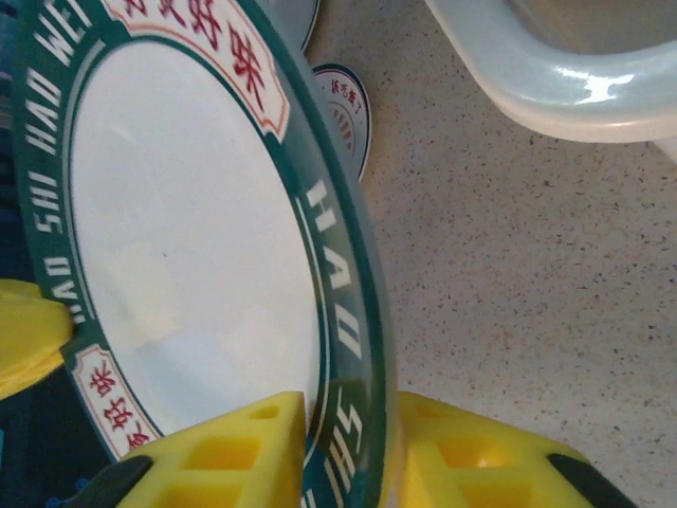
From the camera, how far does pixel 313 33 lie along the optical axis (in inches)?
18.40

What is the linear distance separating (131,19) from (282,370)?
95 millimetres

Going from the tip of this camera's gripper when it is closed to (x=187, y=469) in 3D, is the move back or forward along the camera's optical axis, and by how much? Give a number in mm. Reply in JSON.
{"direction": "back", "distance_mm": 32}

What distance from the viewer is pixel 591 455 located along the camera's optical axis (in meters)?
0.224

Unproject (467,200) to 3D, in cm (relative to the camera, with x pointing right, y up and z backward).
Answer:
(9.2, 4.2, -30.0)

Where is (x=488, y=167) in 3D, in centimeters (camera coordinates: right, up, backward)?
(10.4, 6.3, -28.9)

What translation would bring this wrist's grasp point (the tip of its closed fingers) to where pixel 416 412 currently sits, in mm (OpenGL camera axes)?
(13, 5, 15)

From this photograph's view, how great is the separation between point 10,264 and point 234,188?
791mm

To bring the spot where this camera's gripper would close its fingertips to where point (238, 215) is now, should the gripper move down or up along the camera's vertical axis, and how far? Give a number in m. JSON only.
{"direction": "up", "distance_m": 0.045}

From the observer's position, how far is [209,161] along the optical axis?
4.07 inches

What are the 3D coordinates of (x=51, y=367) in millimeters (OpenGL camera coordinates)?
(-133, -51, -189)

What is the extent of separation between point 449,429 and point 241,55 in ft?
0.241

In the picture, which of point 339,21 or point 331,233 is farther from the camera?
point 339,21

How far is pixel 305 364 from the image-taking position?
94 mm

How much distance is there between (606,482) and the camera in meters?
0.056

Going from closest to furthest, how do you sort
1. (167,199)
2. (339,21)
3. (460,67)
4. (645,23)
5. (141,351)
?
(167,199) → (141,351) → (645,23) → (460,67) → (339,21)

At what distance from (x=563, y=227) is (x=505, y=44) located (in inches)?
7.29

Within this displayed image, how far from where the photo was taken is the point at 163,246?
133 mm

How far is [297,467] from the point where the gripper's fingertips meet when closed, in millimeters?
18

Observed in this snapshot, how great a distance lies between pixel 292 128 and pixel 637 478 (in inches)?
9.91

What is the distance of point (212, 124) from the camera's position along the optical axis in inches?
3.79

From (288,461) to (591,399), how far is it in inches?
8.74

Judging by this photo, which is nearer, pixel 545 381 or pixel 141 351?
pixel 141 351

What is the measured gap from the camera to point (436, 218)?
0.318 m

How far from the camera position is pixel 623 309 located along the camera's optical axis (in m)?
0.221

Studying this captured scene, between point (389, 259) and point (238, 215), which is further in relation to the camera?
point (389, 259)

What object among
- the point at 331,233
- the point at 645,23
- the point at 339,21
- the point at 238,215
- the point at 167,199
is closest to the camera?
the point at 331,233
